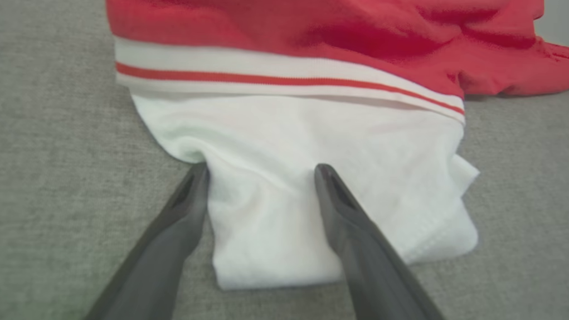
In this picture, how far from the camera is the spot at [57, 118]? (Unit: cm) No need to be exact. 9
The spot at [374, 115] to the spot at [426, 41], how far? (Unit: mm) 60
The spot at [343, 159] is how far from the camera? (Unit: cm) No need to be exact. 12
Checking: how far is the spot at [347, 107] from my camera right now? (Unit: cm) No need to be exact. 13
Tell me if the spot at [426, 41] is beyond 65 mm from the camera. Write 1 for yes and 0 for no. 1
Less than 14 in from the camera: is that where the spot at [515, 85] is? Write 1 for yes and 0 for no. 1
